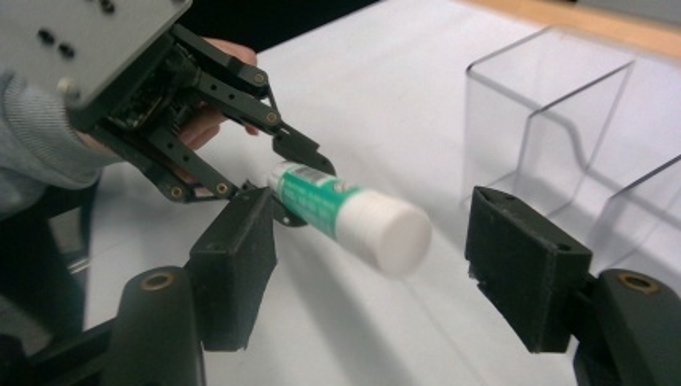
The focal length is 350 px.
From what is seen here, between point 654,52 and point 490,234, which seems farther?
point 654,52

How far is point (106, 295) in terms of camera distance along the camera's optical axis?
25.5cm

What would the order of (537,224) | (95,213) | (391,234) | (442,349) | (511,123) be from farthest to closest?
(95,213)
(442,349)
(511,123)
(391,234)
(537,224)

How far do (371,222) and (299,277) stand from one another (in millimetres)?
124

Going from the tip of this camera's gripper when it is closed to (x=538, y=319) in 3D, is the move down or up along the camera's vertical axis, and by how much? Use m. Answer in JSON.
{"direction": "down", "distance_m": 0.020}

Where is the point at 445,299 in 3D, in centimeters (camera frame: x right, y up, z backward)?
(6.0, -6.1, -19.8)

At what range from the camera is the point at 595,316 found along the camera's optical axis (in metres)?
0.07

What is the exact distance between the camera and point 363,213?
0.408ft

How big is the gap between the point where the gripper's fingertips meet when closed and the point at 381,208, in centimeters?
1.2

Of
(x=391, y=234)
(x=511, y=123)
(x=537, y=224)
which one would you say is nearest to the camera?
(x=537, y=224)

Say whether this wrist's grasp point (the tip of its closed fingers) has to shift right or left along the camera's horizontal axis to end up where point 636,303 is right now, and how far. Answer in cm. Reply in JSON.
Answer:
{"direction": "right", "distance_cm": 4.2}

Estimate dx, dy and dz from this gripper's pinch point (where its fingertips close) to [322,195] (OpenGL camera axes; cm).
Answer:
(-1.6, 0.5, -3.2)

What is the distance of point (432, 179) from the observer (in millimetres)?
265

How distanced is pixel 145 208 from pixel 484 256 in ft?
1.01

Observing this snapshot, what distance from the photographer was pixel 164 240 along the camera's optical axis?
0.921 ft

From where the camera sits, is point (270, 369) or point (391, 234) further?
point (270, 369)

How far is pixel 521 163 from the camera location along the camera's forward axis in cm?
16.5

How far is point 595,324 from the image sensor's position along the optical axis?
0.07 m

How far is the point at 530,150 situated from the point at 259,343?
178mm

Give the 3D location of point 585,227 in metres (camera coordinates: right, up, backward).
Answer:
(0.106, -0.015, -0.149)

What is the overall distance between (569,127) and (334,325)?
0.502 ft

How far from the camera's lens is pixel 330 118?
0.35m

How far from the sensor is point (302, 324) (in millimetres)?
207

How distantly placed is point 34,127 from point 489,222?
0.936 feet

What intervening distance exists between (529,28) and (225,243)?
1.460 feet

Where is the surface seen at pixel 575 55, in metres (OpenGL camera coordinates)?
(0.121, 0.070, -0.177)

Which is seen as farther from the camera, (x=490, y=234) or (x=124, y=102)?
(x=124, y=102)
